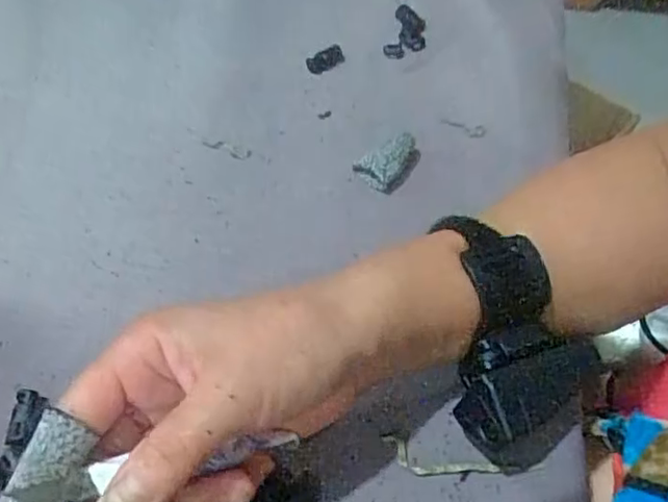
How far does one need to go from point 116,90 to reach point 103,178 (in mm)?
92

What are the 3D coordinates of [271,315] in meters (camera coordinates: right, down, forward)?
(-0.023, 0.024, 0.236)

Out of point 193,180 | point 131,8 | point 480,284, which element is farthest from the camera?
point 131,8

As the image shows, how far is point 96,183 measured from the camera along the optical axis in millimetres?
415

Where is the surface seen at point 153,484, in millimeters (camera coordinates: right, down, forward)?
(-59, 76, 208)

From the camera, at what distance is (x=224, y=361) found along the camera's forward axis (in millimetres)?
225

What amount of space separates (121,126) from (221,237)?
0.414 ft

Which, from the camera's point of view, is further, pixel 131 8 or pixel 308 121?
pixel 131 8

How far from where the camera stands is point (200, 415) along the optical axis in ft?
0.707

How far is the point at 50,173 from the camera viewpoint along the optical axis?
1.382 feet

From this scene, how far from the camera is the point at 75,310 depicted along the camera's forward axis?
1.186ft

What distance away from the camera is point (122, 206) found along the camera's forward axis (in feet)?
1.325

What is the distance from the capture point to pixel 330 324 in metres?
0.242

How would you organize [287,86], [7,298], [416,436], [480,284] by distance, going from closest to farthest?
[480,284]
[416,436]
[7,298]
[287,86]

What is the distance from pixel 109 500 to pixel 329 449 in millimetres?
120

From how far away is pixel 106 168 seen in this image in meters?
0.421

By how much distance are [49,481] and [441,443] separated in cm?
17.4

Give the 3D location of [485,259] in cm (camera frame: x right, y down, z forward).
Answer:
(6.7, 0.4, 28.2)

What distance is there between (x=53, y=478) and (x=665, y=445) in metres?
0.328

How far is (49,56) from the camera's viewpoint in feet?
1.599

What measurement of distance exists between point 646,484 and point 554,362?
0.395 ft

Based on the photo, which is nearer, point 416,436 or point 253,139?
point 416,436

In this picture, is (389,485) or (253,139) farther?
(253,139)
